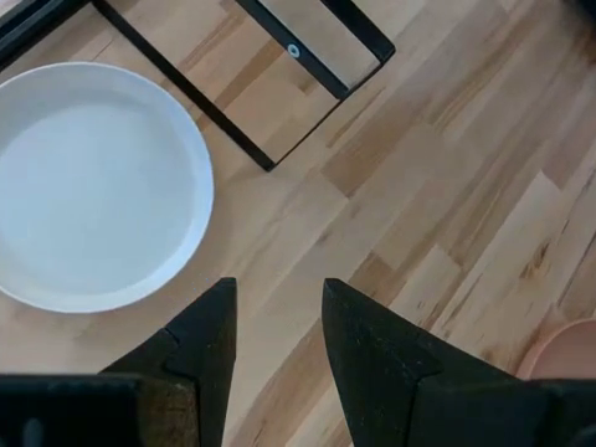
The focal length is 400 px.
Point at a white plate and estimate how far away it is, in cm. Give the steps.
Position in the image: (78, 180)
Opposite edges: (67, 64), (89, 310)
Apparent size = √((89 - 67)² + (310 - 64)²) = 247 px
True size ≈ 18.6 cm
Distance from the camera = focal length · true size / apparent size = 400 · 18.6 / 247 = 30.1 cm
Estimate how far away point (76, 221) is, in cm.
30.8
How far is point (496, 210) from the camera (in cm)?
39.6
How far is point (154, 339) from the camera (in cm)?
6.9
